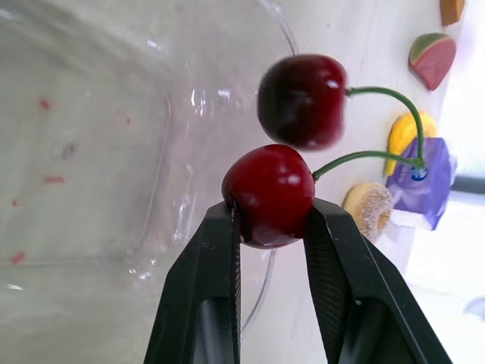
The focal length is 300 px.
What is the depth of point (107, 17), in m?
0.136
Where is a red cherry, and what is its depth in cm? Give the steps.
Location: (270, 183)
Edge pixels: (250, 151), (294, 240)
Apparent span = √((294 − 250)² + (240 − 151)²) = 99 px
Actual span ≈ 3.1 cm
Distance from the camera = focal length × actual span / apparent span = 300 × 3.1 / 99 = 9.4 cm
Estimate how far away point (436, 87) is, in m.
0.513
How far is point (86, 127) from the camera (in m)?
0.138
